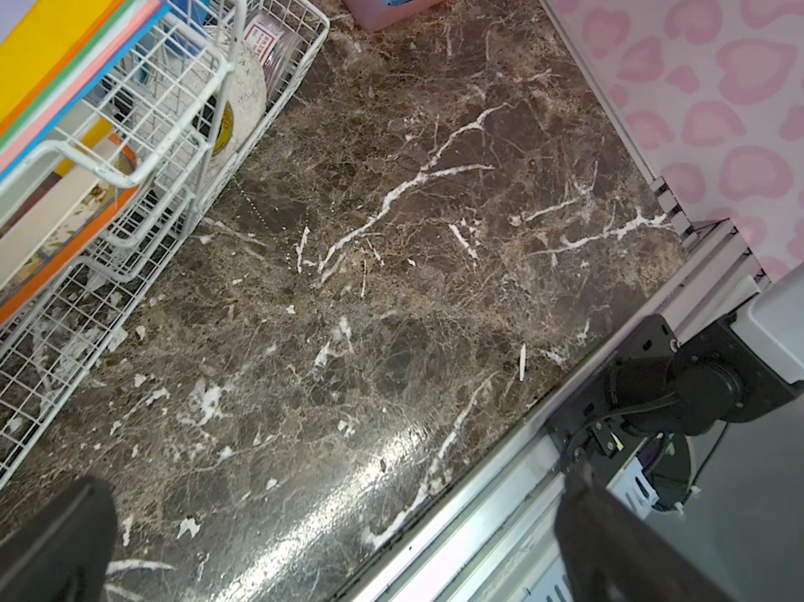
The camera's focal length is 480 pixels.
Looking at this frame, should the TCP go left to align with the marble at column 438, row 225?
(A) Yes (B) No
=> B
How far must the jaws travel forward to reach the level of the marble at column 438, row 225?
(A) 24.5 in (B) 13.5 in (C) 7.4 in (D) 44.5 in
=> B
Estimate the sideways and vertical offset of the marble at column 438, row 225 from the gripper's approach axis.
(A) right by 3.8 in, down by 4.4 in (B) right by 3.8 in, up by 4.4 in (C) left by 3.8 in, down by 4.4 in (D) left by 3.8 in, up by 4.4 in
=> A
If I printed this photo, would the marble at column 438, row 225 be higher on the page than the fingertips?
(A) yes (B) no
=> A
